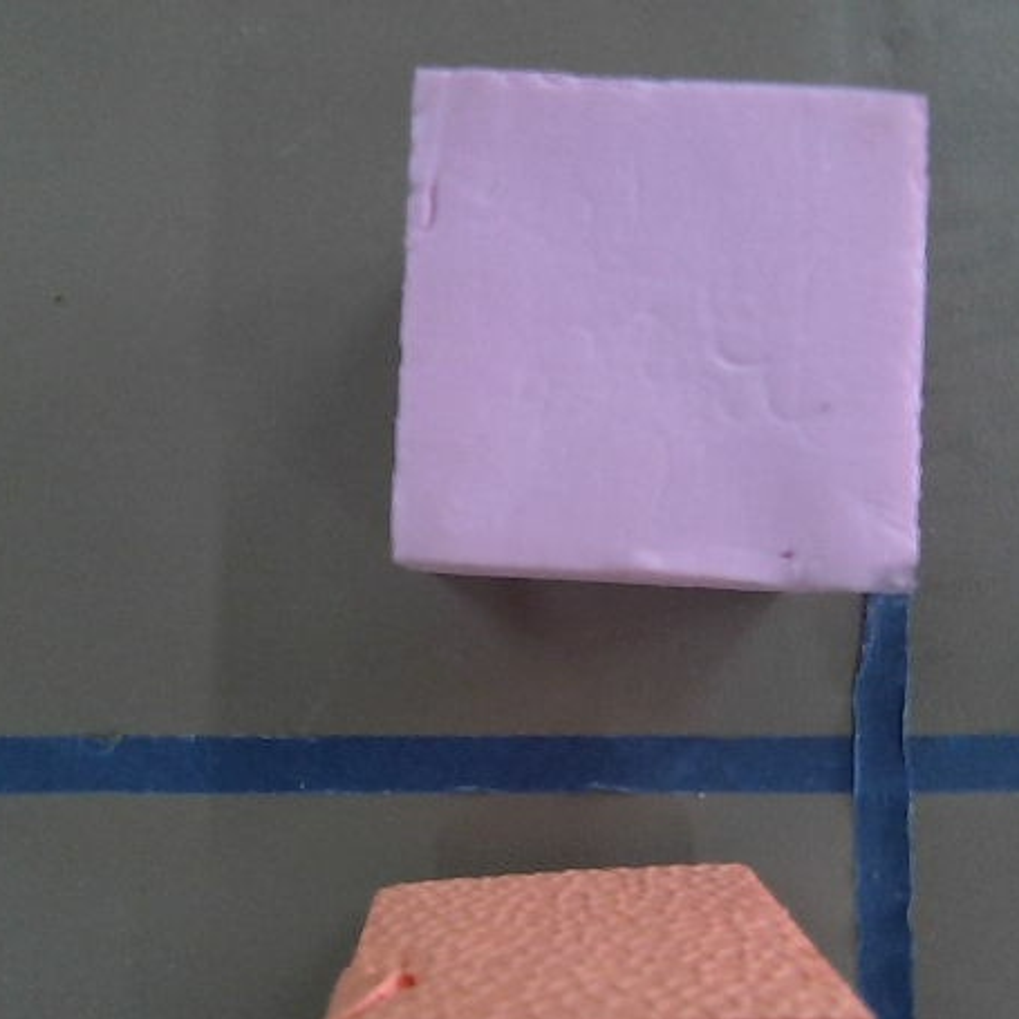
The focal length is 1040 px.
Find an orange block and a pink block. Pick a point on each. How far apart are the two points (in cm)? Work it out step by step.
Orange block: pixel (601, 970), depth ≈ 12.4 cm
Pink block: pixel (661, 354), depth ≈ 12.3 cm
Difference across the image ≈ 7.3 cm
Depth difference = 12.4 − 12.3 = 0.1 cm
Total distance = √(difference across the image² + depth difference²) = √(7.3² + 0.1²) = 7.3 cm
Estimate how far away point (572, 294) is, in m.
0.12
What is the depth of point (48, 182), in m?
0.18
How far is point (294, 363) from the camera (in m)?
0.18
